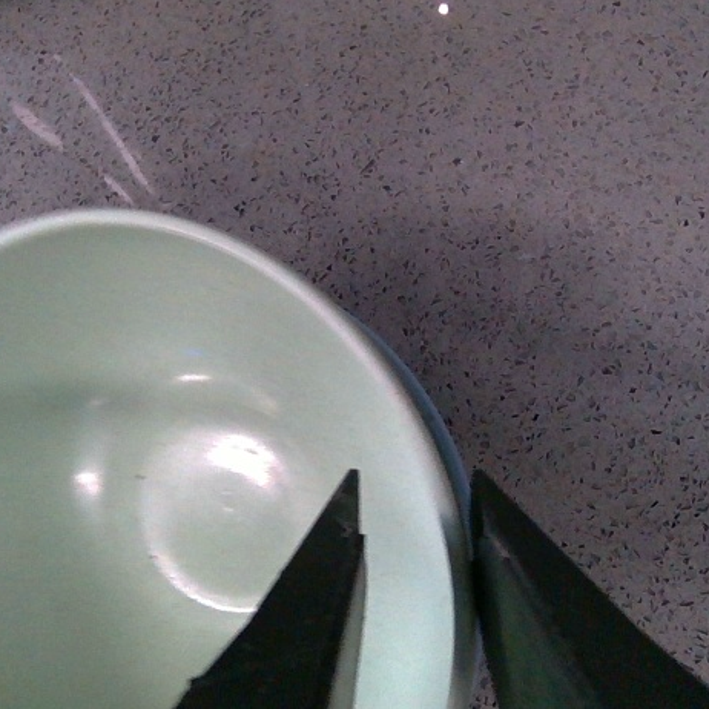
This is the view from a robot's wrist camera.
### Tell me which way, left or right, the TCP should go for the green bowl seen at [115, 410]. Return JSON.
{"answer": "left"}

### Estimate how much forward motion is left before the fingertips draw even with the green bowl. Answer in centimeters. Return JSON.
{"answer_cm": 5.0}

